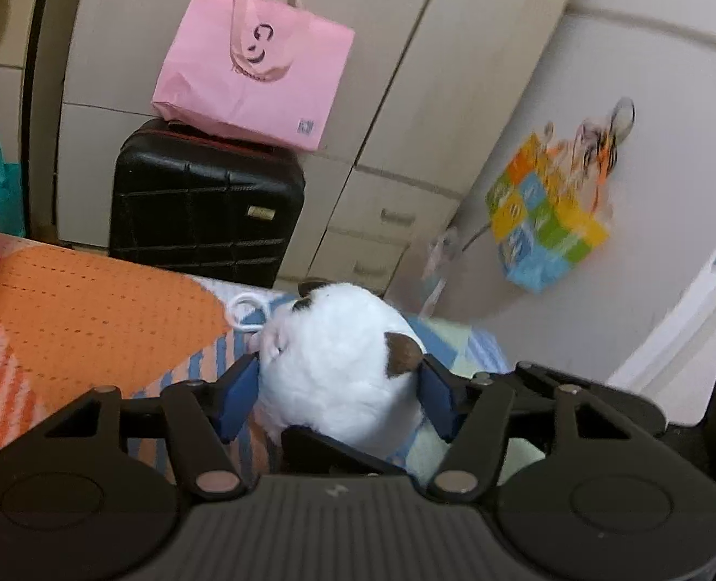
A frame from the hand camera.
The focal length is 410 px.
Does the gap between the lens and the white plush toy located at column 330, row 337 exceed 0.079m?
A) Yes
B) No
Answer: A
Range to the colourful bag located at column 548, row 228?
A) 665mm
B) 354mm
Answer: A
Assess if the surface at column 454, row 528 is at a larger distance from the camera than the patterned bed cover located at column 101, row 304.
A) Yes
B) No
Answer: B
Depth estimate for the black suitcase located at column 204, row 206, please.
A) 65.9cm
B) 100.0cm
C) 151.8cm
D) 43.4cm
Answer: A
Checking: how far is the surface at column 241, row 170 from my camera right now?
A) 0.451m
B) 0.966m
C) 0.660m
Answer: C
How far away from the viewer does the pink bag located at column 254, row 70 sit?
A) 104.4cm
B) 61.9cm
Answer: B
